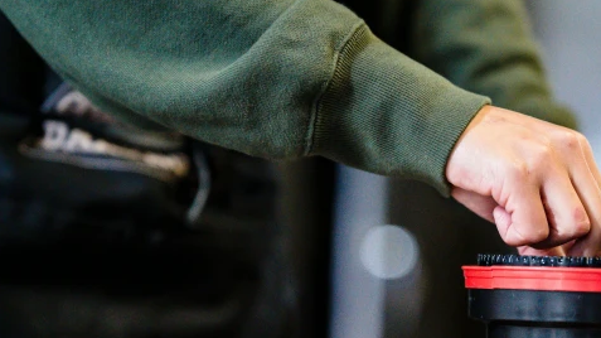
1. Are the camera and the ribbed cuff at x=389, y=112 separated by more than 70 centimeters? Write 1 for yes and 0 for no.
1
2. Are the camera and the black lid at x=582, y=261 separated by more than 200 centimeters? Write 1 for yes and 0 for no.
0
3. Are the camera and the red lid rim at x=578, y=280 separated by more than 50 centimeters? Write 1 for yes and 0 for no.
1
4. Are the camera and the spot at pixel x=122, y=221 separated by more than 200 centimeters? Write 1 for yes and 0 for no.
0
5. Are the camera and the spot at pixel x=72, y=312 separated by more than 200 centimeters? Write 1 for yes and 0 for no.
0
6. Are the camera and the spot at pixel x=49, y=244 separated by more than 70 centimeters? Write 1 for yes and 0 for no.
1
